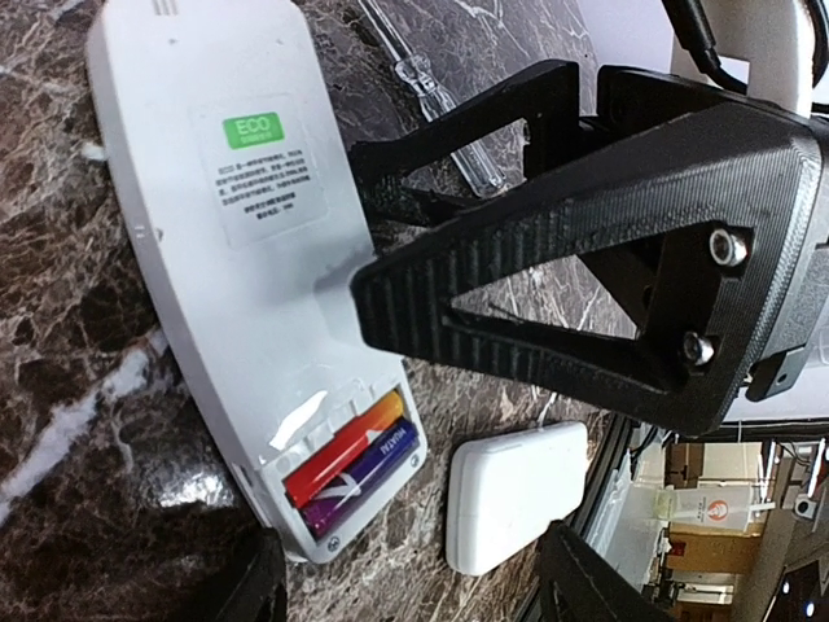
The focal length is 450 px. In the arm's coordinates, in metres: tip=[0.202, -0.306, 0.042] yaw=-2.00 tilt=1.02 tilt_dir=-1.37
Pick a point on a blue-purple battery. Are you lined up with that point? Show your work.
Blue-purple battery: at (369, 469)
Where the gripper would land if lowered vertically: (414, 548)
Gap right in the picture ≈ 0.005 m, ignoring height (the point only appears left of the landing spot because of the viewpoint)
Gap up in the picture ≈ 0.016 m
Picture right, in the arm's axes = (cos(yaw), sin(yaw)) = (cos(-2.00), sin(-2.00)) = (-0.416, -0.909)
Picture up, in the arm's axes = (-sin(yaw), cos(yaw)) = (0.909, -0.416)
Move = gap right · picture right + gap up · picture up = 0.005 · (-0.416, -0.909) + 0.016 · (0.909, -0.416) = (0.012, -0.011) m
Target = tip + move = (0.202, -0.306) + (0.012, -0.011) = (0.214, -0.317) m
Distance to move = √(0.012² + (-0.011)²) = 0.016 m
Lined up (within 0.02 m)? 0.016 < 0.02, so yes
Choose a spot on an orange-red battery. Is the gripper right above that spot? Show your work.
Orange-red battery: at (358, 433)
Where the gripper would land if lowered vertically: (414, 548)
Gap right in the picture ≈ 0.001 m
Gap up in the picture ≈ 0.026 m
Picture right, in the arm's axes = (cos(yaw), sin(yaw)) = (cos(-2.00), sin(-2.00)) = (-0.416, -0.909)
Picture up, in the arm's axes = (-sin(yaw), cos(yaw)) = (0.909, -0.416)
Move = gap right · picture right + gap up · picture up = 0.001 · (-0.416, -0.909) + 0.026 · (0.909, -0.416) = (0.023, -0.012) m
Target = tip + move = (0.202, -0.306) + (0.023, -0.012) = (0.225, -0.318) m
Distance to move = √(0.023² + (-0.012)²) = 0.026 m
Lined up (within 0.02 m)? 0.026 ≥ 0.02, so no
